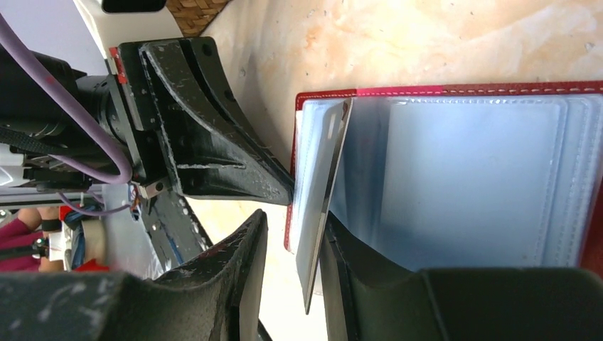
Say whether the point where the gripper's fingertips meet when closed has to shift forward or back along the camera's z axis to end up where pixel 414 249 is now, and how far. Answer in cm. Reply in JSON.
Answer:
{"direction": "back", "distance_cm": 1.8}

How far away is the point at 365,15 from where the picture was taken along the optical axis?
0.157 m

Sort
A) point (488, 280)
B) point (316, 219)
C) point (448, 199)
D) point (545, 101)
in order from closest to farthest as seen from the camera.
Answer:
1. point (488, 280)
2. point (545, 101)
3. point (448, 199)
4. point (316, 219)

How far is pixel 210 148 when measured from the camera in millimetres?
200

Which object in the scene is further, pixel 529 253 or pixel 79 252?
pixel 79 252

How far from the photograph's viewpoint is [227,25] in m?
0.269

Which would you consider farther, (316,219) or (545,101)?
(316,219)

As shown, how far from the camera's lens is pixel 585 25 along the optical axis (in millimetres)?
95

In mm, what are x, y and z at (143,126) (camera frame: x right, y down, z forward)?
(-95, -28, 185)

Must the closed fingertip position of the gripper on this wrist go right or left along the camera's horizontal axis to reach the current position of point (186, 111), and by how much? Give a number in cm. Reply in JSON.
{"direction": "left", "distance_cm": 6.4}

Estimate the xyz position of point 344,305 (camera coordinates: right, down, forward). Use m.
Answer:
(0.010, 0.031, 0.072)

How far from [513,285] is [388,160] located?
11.0 cm

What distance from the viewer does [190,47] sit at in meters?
0.191

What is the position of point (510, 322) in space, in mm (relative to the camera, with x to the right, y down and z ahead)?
(21, 15, 31)

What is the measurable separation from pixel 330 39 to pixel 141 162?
14.2 cm

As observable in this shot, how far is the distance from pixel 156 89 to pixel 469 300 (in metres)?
0.194

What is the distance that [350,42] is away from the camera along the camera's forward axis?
6.50 inches

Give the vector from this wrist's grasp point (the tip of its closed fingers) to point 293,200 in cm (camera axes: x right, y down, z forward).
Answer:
(-0.1, -0.3, 4.1)

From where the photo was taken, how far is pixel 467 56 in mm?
121

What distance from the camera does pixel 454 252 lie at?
0.117 meters

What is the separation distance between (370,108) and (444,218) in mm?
62

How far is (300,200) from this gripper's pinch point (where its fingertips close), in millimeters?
28

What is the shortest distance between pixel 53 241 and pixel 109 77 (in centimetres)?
140.4

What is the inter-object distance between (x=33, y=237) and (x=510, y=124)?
169.1cm

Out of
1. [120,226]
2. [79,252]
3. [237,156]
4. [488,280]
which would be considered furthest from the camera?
[79,252]

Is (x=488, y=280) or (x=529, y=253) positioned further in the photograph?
(x=529, y=253)

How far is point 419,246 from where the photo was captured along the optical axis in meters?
0.129
